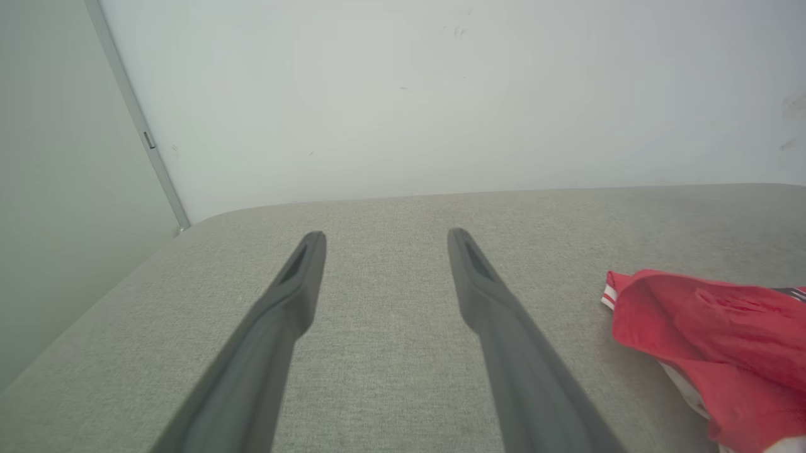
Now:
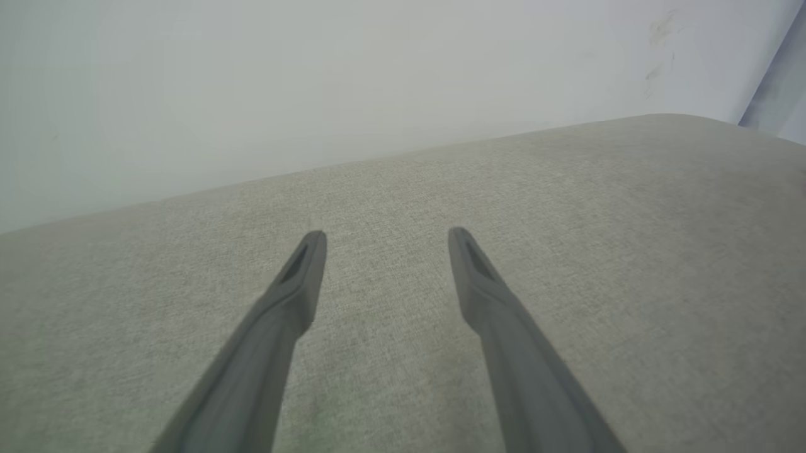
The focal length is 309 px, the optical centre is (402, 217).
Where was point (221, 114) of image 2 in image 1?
[409, 149]
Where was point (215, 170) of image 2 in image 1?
[396, 184]
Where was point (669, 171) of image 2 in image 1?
[741, 224]
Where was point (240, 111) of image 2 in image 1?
[421, 148]
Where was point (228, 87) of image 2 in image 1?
[417, 134]
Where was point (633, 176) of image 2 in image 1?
[705, 223]
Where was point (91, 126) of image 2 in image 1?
[337, 149]
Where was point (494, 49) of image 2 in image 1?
[617, 114]
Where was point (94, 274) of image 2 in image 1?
[368, 225]
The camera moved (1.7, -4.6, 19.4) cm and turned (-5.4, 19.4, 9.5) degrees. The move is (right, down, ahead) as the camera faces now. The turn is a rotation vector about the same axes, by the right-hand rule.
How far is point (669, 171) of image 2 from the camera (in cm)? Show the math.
In image 1: (741, 224)
Lens distortion: too large to triangulate
Estimated depth ≈ 28.7 cm
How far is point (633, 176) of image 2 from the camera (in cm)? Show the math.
In image 1: (705, 223)
Lens distortion: too large to triangulate
Estimated depth ≈ 27.7 cm
